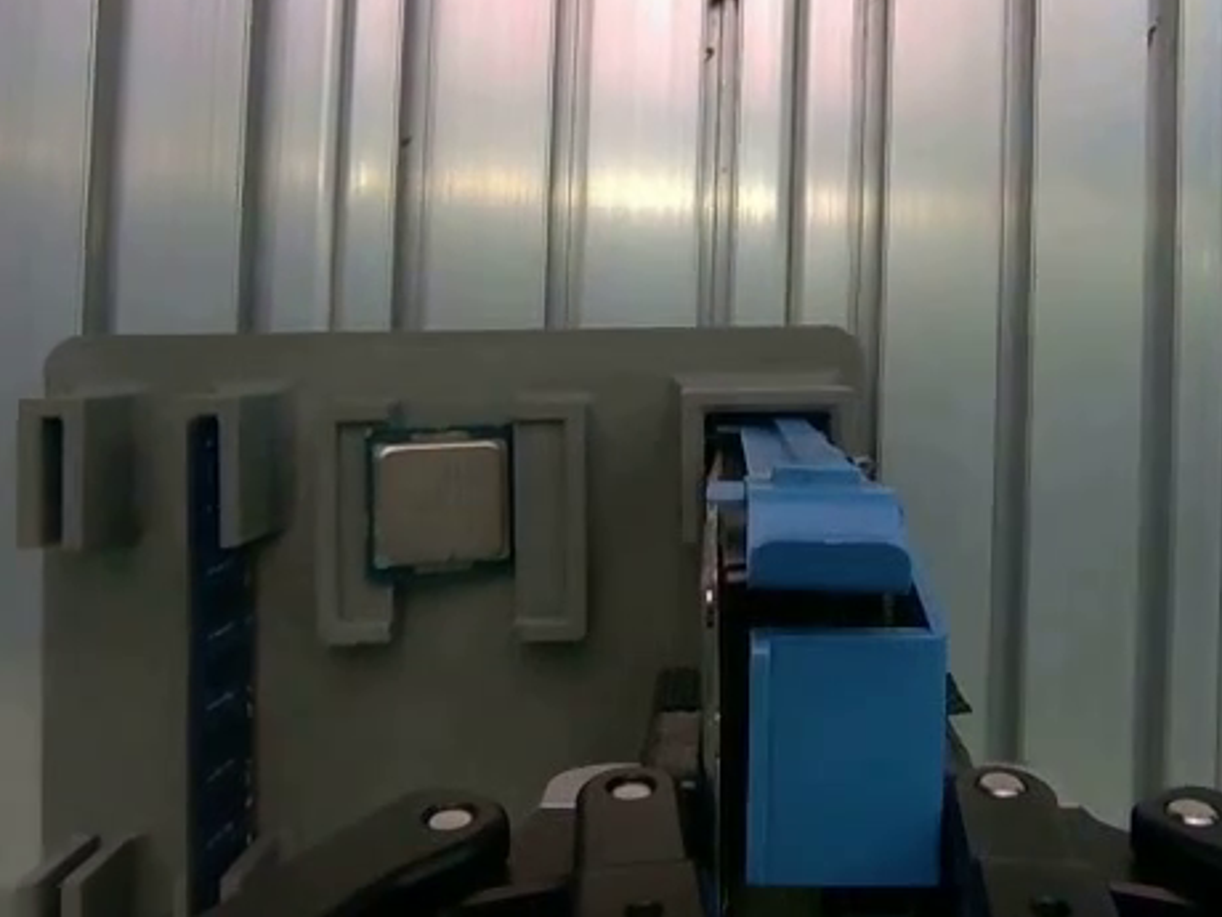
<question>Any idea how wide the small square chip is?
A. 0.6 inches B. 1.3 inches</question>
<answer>B</answer>
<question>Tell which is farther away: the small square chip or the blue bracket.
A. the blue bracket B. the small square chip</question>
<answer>B</answer>
